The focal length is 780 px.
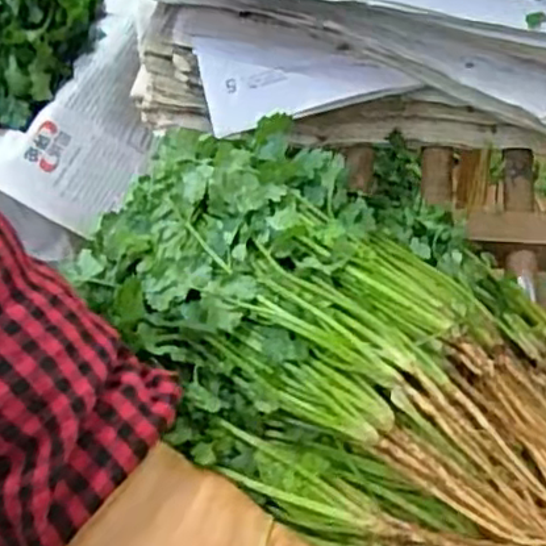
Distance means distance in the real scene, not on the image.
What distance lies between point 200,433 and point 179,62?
0.29 m

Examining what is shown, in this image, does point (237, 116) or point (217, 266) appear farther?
point (237, 116)

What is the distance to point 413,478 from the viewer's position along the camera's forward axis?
14.62 inches

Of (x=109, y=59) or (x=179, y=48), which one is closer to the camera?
(x=179, y=48)

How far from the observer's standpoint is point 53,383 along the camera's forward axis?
343 millimetres

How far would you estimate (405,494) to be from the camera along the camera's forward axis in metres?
0.39

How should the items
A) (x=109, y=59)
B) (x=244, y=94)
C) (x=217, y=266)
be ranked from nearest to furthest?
1. (x=217, y=266)
2. (x=244, y=94)
3. (x=109, y=59)

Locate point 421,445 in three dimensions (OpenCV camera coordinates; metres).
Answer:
(0.069, 0.078, 0.369)

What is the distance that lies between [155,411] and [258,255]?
0.288 feet

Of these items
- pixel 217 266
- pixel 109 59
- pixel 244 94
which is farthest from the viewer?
pixel 109 59

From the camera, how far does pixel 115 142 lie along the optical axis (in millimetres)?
621

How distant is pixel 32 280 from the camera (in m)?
0.37

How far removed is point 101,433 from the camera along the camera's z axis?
0.35 meters

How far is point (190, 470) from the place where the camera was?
0.38m

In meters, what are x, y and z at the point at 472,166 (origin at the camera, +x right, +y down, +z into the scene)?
(0.147, -0.078, 0.561)

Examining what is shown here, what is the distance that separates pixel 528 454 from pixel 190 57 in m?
0.35

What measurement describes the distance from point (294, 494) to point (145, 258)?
0.478ft

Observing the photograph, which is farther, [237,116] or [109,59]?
[109,59]

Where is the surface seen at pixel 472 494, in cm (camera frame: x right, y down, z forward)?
(9.3, 10.1, 37.1)

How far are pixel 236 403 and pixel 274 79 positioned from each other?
0.24 meters

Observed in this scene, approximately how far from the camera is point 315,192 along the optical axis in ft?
1.42

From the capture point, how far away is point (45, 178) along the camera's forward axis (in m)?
0.60

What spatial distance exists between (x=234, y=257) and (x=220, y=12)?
24.4 cm
